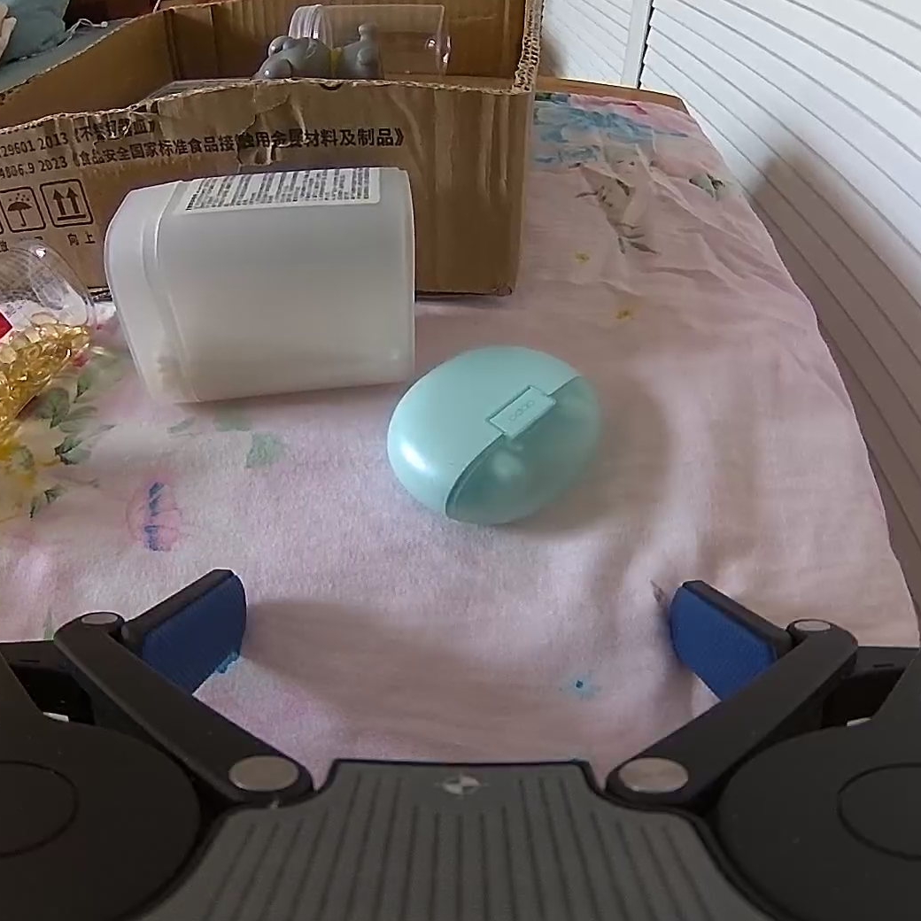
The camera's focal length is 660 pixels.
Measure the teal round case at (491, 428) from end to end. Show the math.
True span ≈ 4.8 cm
Edge pixels: (433, 370), (558, 495)
Span in the image = √((558 - 433)² + (495 - 370)²) = 177 px
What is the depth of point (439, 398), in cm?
17.1
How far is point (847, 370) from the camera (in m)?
0.394
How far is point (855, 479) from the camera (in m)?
0.178
